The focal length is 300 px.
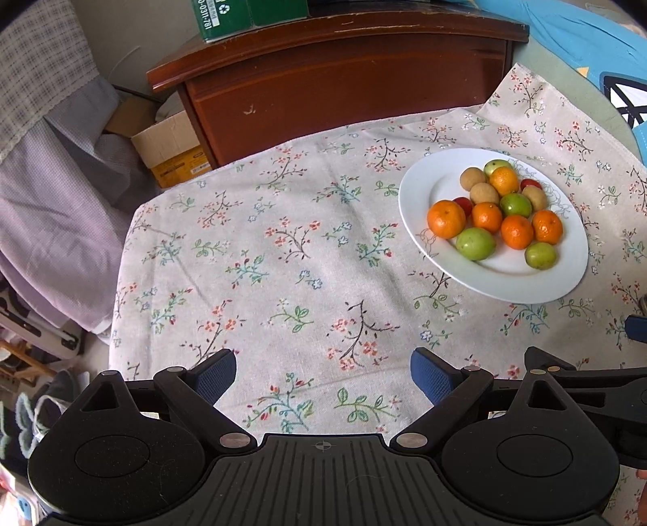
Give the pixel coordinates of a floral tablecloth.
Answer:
[263, 251]

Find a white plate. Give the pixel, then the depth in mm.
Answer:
(505, 283), 213 mm

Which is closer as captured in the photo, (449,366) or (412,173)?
(449,366)

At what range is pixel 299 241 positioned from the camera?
27.9cm

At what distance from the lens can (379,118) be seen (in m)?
0.36

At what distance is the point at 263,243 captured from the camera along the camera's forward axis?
0.29 meters

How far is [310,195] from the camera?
1.017ft

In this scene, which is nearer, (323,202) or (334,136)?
(323,202)

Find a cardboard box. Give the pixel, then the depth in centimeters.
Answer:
[170, 149], 43.0 centimeters

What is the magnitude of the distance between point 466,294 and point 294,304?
5.55 inches

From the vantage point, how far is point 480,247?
218 millimetres

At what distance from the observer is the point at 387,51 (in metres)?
0.28

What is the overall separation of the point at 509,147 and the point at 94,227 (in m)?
0.66

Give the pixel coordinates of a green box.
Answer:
[242, 15]

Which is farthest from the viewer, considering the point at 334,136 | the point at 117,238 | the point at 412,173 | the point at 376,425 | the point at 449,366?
the point at 117,238

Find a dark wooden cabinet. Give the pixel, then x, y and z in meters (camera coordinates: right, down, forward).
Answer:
[344,81], at (0.024, -0.238, 0.307)

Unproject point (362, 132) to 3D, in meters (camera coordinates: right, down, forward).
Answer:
(0.049, -0.187, 0.350)

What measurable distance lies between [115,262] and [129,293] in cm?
27.4

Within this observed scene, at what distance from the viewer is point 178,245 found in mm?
304

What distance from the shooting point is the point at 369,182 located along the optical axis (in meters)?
0.31

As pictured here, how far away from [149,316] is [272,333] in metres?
0.13

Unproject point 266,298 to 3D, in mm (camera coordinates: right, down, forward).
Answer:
(-49, 16, 252)
